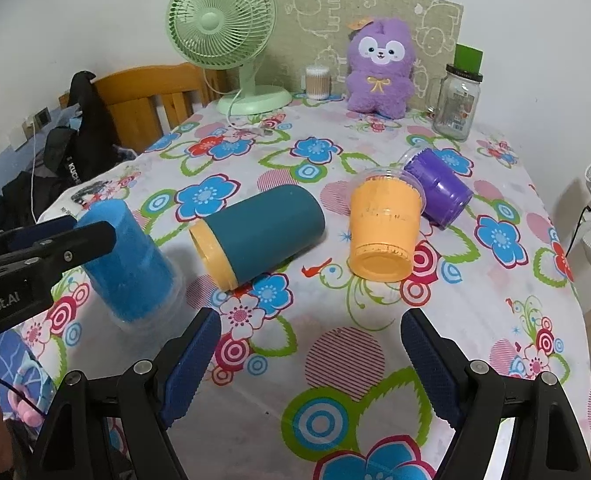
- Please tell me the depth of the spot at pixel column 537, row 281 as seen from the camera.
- 20.7 cm
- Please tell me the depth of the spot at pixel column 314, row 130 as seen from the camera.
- 43.9 cm
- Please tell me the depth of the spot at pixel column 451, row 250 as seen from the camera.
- 24.7 cm
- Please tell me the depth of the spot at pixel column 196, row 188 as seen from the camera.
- 33.8 cm
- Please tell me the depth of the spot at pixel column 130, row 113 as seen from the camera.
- 75.6 cm
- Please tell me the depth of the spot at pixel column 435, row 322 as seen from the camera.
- 19.6 cm
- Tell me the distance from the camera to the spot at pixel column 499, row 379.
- 5.8 cm
